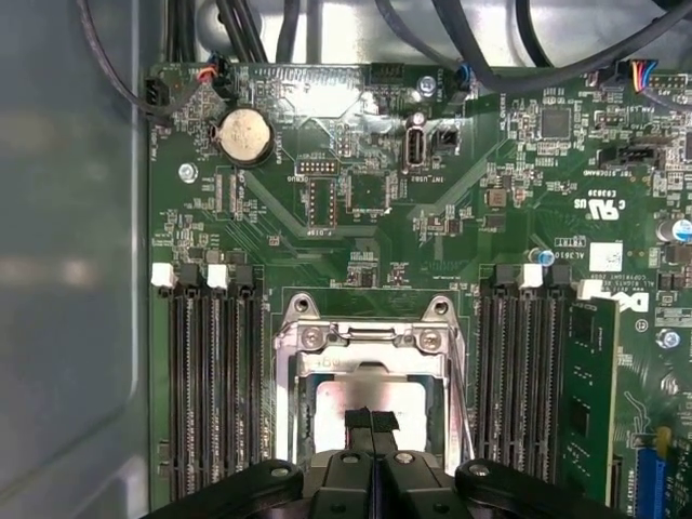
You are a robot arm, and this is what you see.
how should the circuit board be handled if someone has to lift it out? hold it by its edges and ground yourself first so static doesn't damage it.
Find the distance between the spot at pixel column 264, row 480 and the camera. around 4.0 inches
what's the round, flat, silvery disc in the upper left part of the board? it's a coin cell battery.
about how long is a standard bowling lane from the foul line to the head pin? 60 feet, about 18.3 m
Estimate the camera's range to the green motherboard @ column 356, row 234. around 6.9 inches
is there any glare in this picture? yes, there are bright reflections on the metal case and on parts near the top of the board.
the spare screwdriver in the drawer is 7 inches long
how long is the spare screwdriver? 7 inches
